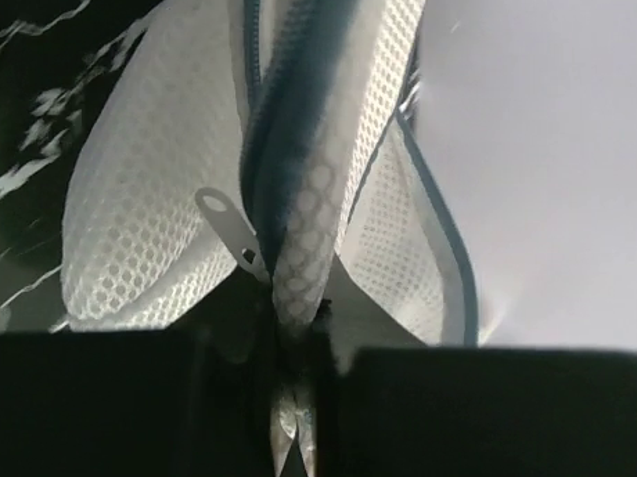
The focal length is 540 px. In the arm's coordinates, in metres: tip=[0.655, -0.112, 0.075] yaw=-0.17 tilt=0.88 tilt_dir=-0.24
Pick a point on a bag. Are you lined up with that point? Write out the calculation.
Bag: pixel (313, 129)
Spot straight below the gripper: (172, 145)
Gap right in the picture ≈ -0.014 m (measured in the arm's xy plane; from this camera angle, the point appears right of the landing spot)
Gap up in the picture ≈ 0.069 m
Picture right, in the arm's axes = (cos(yaw), sin(yaw)) = (cos(-0.17), sin(-0.17)) = (0.986, -0.169)
Picture up, in the arm's axes = (-sin(yaw), cos(yaw)) = (0.169, 0.986)
Move = gap right × picture right + gap up × picture up = -0.014 × (0.986, -0.169) + 0.069 × (0.169, 0.986) = (-0.002, 0.070) m
Target = tip + move = (0.655, -0.112) + (-0.002, 0.070) = (0.653, -0.042) m
Distance to move = √((-0.002)² + 0.070²) = 0.070 m
Lined up (within 0.02 m)? 0.070 ≥ 0.02, so no
